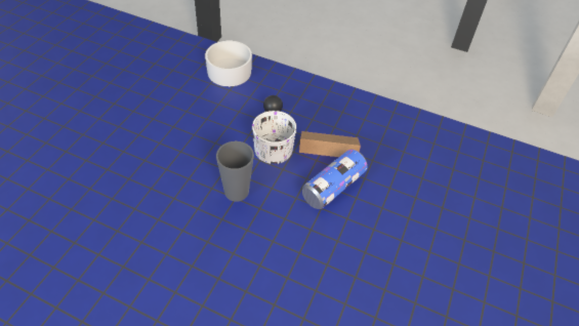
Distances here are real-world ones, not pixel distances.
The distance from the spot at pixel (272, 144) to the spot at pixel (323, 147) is 114 mm.
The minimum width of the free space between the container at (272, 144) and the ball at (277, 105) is 45 mm.
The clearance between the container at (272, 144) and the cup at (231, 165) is 56 mm.
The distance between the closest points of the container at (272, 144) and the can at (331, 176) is 81 mm.
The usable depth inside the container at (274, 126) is 63 mm.
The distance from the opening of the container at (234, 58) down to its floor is 48 mm.
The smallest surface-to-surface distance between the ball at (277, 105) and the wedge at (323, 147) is 65 mm.
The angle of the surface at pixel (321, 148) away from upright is 0°.
